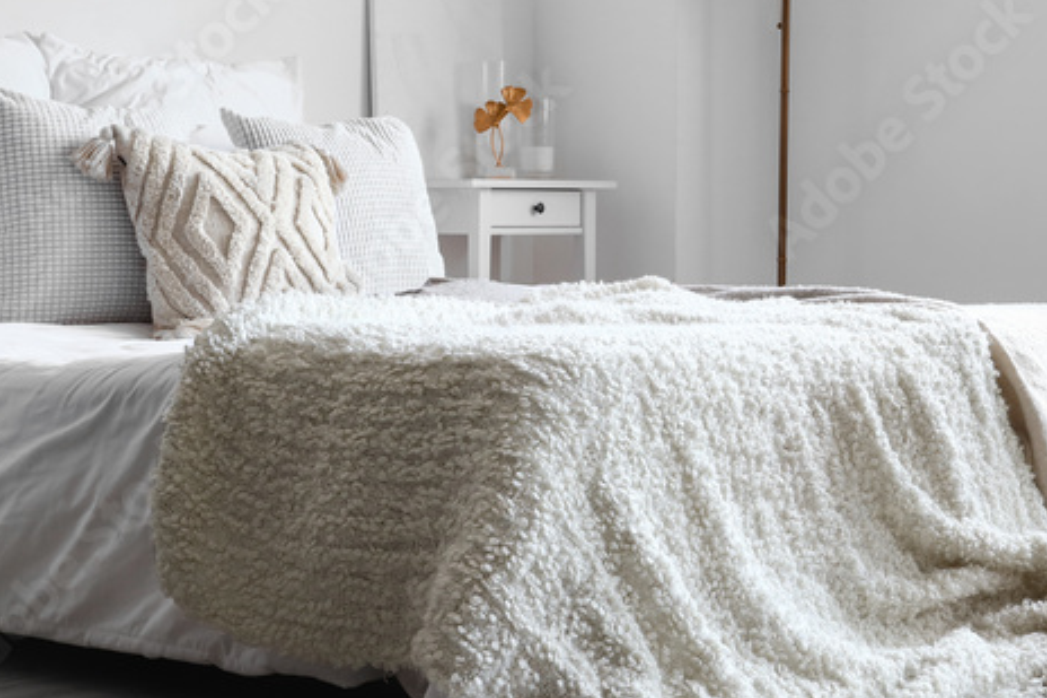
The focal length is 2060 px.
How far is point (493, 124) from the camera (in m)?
4.977
